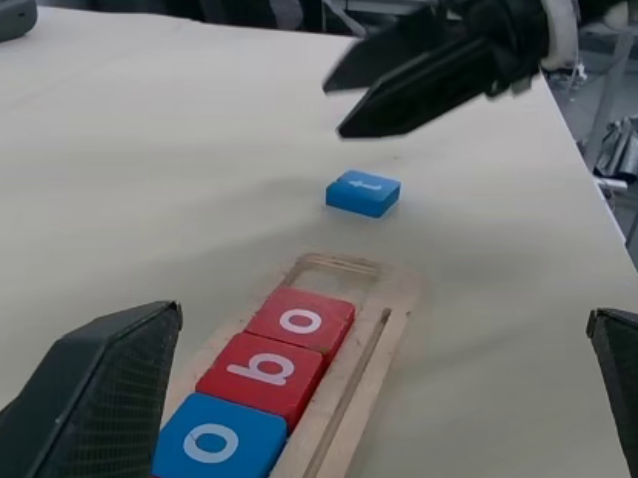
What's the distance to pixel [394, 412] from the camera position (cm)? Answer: about 20.5 centimetres
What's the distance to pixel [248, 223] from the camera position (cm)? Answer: about 31.6 centimetres
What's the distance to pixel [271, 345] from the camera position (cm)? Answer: about 20.4 centimetres
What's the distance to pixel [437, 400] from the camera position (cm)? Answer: about 21.0 centimetres
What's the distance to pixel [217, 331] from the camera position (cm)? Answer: about 22.4 centimetres
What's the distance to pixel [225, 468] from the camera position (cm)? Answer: about 15.6 centimetres
